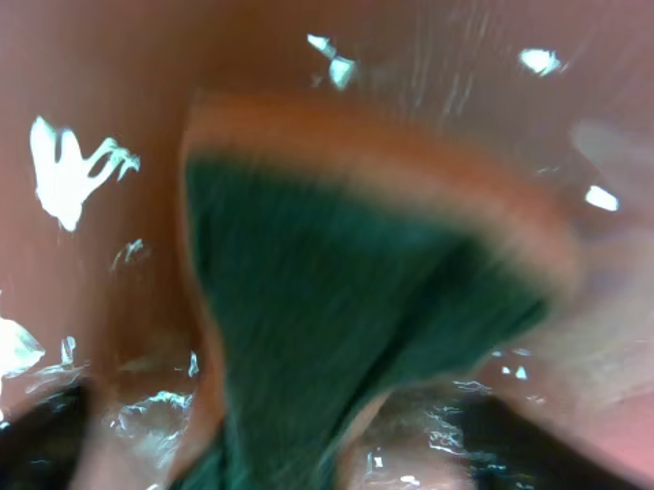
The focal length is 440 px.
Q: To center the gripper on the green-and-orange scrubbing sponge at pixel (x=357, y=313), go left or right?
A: right
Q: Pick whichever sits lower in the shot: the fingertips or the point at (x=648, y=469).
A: the point at (x=648, y=469)
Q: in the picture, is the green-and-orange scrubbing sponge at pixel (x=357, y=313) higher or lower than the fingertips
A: higher
